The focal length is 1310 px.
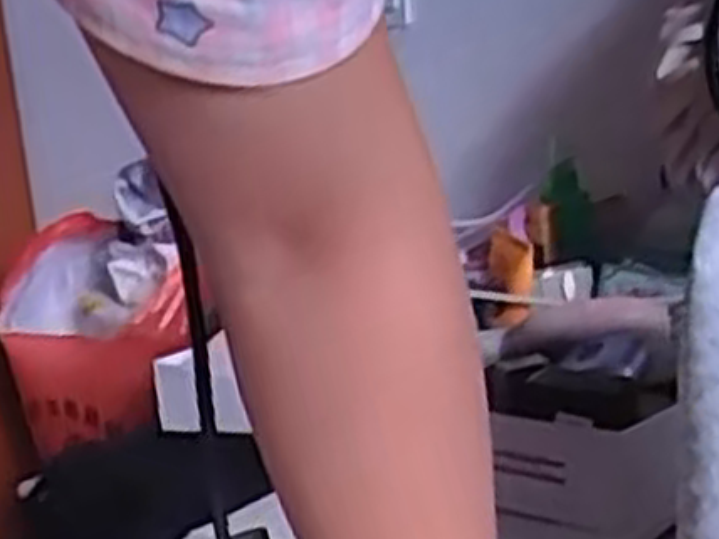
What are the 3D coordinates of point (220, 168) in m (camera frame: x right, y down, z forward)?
(-0.034, -0.025, 0.334)

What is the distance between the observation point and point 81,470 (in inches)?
37.45

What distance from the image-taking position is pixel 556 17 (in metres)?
1.039

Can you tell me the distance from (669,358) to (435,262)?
1.674 feet

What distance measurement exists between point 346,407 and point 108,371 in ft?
2.884

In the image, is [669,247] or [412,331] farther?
[669,247]

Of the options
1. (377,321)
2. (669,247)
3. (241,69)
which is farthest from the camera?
(669,247)

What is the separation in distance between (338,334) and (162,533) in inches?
20.45

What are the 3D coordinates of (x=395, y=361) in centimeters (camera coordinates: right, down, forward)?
(1.0, 2.5, 35.3)

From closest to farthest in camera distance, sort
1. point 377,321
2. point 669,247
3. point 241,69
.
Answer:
point 241,69
point 377,321
point 669,247

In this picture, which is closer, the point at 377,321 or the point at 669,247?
the point at 377,321

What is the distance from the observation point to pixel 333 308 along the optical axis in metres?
0.352

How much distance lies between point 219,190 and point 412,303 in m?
0.059

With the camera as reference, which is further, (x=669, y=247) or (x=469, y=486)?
(x=669, y=247)

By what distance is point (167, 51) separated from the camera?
0.291 m

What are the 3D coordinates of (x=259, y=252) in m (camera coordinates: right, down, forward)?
(-0.026, -0.004, 0.349)

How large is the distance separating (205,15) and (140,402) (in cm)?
91.3

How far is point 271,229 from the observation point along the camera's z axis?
1.133 ft

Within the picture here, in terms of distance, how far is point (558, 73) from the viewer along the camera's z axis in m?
1.039

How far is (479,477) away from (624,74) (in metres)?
0.671

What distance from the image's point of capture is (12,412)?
1.511 m

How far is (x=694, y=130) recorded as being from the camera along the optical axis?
0.820m

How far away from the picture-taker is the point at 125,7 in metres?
0.286
